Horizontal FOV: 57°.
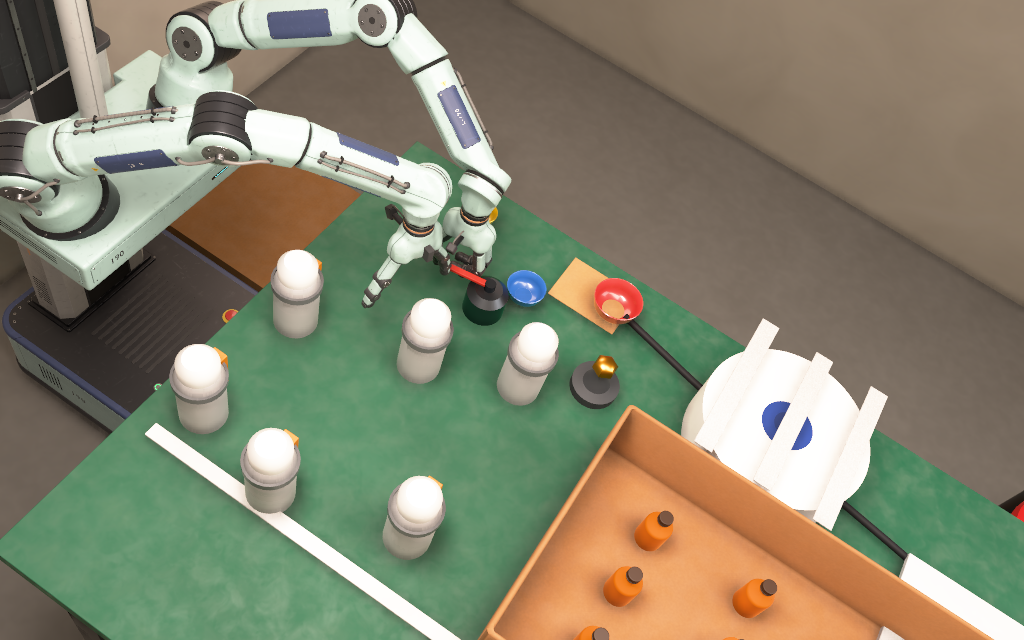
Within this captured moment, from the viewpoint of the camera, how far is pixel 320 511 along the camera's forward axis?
1731mm

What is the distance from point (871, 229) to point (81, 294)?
274.0 centimetres

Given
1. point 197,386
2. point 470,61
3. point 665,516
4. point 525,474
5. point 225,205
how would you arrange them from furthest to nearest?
point 470,61 → point 225,205 → point 525,474 → point 665,516 → point 197,386

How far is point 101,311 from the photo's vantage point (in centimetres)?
242.8

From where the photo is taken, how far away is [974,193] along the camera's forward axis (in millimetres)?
3323

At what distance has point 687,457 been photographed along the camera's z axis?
179.3cm

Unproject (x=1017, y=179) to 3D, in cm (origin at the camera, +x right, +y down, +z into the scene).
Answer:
(171.6, -47.7, 320.5)

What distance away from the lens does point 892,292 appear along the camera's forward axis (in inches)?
134.77

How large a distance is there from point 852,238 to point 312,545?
2.560 metres

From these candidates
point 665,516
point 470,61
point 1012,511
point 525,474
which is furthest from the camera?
point 470,61

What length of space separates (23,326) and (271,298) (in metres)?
0.834

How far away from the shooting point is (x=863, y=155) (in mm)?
3456

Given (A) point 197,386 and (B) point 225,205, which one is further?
(B) point 225,205

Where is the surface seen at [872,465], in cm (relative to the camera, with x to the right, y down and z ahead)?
(78.1, 31.5, 204.6)

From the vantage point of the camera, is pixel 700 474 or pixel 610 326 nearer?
pixel 700 474

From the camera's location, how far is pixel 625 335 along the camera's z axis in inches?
82.40

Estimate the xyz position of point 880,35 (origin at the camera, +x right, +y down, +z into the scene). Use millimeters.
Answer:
(1219, -941, 3122)

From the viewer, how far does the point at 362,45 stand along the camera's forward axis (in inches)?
138.91

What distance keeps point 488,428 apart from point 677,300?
4.779 feet

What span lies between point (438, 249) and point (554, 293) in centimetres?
37.0

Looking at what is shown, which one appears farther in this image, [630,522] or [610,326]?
[610,326]

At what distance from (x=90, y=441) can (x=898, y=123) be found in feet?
9.129

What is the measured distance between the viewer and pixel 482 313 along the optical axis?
1988 millimetres
